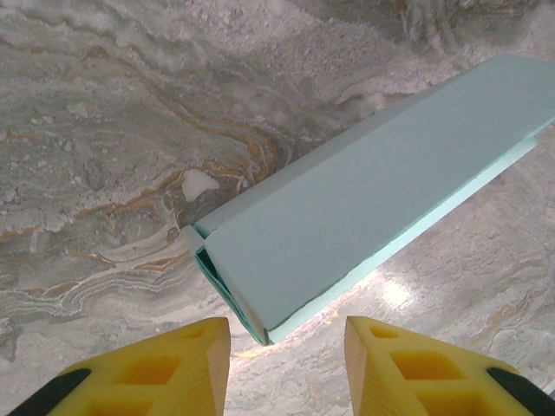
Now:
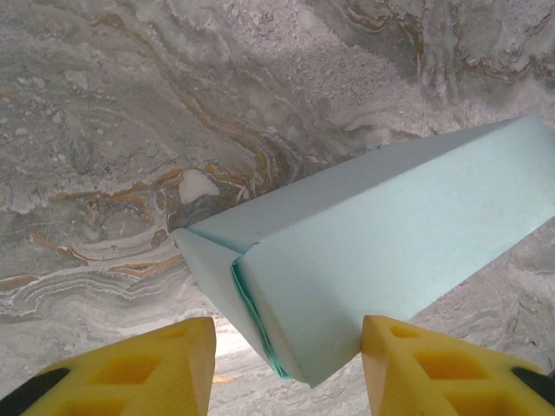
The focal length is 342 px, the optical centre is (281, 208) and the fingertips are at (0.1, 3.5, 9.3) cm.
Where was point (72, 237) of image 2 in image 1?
[98, 245]
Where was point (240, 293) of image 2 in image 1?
[211, 278]
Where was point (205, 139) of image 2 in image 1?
[198, 140]
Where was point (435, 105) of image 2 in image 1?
[430, 58]
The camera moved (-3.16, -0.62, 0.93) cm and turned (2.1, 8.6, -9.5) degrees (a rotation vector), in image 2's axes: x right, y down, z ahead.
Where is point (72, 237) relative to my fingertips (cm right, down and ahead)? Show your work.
Same point in image 1: (98, 245)
Lens distortion: small
Corrected for the turn = (98, 245) rotated by (-2.1, -8.6, 9.5) degrees = (20, 224)
Shift in x = 20 − 72 = -52 px
Pixels from centre = 20 − 281 = -261 px
Depth = (focal length × move right − pixels from centre × move ahead) / shift = (342 × (-3.16) − (-261) × 0.93) / (-52) = (-1080.72 − (-242.73)) / (-52) = -837.99 / (-52) = 16.1 cm
Right of the camera ≈ -10.0 cm
Down from the camera ≈ 1.4 cm
Offset = (right, down, depth) − fingertips = (-10.0, 1.4, 16.1) − (0.1, 3.5, 9.3) = (-10.1, -2.1, 6.8) cm
Between the fingers? no
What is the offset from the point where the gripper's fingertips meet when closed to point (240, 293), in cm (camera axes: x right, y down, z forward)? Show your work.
Same point in image 1: (211, 278)
Lens distortion: small
Corrected for the turn = (211, 278) rotated by (-2.1, -8.6, 9.5) degrees = (142, 277)
Shift in x = 142 − 240 = -98 px
Pixels from centre = 142 − 281 = -139 px
Depth = (focal length × move right − pixels from centre × move ahead) / shift = (342 × (-3.16) − (-139) × 0.93) / (-98) = (-1080.72 − (-129.27)) / (-98) = -951.45 / (-98) = 9.7 cm
Right of the camera = (x − centre x) × depth / focal length = (240 − 281) × 9.7 / 342 = -1.2 cm
Down from the camera = (y − centre y) × depth / focal length = (293 − 208) × 9.7 / 342 = 2.4 cm
Offset = (right, down, depth) − fingertips = (-1.2, 2.4, 9.7) − (0.1, 3.5, 9.3) = (-1.3, -1.1, 0.4) cm
Between the fingers? maybe
